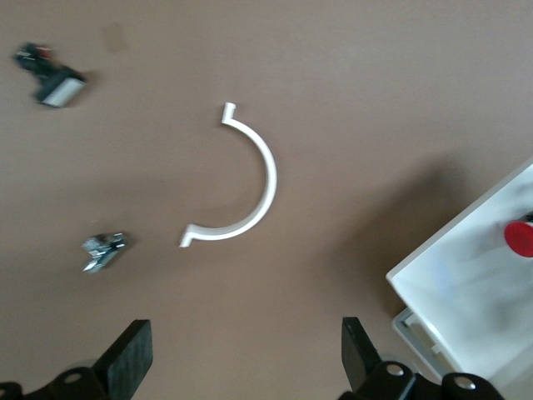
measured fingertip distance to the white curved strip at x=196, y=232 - 10.9 in
